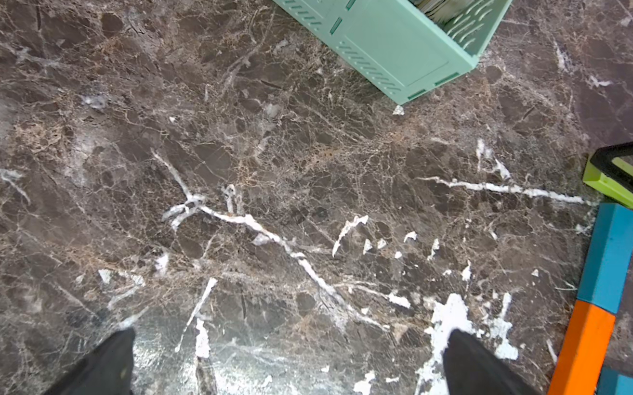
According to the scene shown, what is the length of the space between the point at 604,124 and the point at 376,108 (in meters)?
0.241

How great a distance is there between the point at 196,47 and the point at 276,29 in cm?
6.6

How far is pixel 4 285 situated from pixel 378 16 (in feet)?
0.995

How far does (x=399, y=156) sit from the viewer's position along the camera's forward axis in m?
0.285

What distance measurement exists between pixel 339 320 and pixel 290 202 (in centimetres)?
9.7

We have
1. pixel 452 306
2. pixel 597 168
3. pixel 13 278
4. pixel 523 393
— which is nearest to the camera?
pixel 523 393

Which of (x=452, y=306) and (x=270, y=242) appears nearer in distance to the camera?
(x=270, y=242)

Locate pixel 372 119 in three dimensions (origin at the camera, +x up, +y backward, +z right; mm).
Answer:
(63, -278, 46)

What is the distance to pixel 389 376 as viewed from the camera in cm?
28.5

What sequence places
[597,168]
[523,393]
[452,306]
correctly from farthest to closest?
[597,168], [452,306], [523,393]

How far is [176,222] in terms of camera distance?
23.9 centimetres

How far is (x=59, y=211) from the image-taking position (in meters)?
0.218

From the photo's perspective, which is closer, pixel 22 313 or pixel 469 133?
pixel 22 313

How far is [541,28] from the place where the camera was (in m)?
0.322

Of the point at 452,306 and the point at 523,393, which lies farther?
the point at 452,306

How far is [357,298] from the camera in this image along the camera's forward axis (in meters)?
0.277

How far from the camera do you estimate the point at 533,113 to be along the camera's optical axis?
1.050 feet

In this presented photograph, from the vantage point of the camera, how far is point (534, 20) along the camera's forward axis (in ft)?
1.049

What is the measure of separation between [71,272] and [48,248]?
22 mm

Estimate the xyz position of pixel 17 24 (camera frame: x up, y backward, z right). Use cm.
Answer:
(11.7, -20.7, -21.6)

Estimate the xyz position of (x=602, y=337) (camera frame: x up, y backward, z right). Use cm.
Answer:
(-11.4, -32.2, 25.2)

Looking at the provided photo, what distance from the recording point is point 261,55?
252mm

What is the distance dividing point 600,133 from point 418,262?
0.227m
